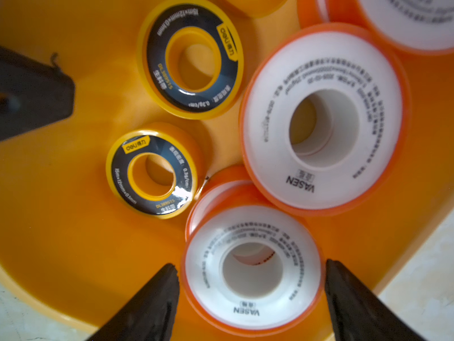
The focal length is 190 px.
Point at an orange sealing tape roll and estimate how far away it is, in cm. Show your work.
Pixel: (253, 297)
Edge pixels: (197, 227), (309, 313)
Size in pixels = sqrt((309 - 197)**2 + (313 - 227)**2) = 141 px
True size ~ 6.9 cm
Distance = focal length * true size / size in pixels = 190 * 6.9 / 141 = 9.3 cm
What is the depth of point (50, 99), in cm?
7.0
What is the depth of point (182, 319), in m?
0.11
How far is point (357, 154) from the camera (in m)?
0.09
